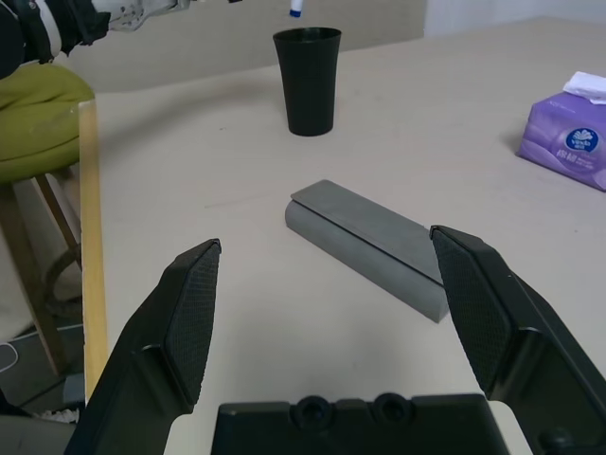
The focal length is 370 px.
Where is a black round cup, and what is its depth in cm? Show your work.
Position in the image: (308, 51)
Endpoints: (307, 28), (307, 136)
Size in the image = 136 - 28 = 108 px
Actual size ≈ 13.3 cm
Depth = focal length · actual size / size in the image = 370 · 13.3 / 108 = 45.6 cm
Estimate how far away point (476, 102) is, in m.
0.552
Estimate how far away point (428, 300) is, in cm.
24.3
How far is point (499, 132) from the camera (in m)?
0.473
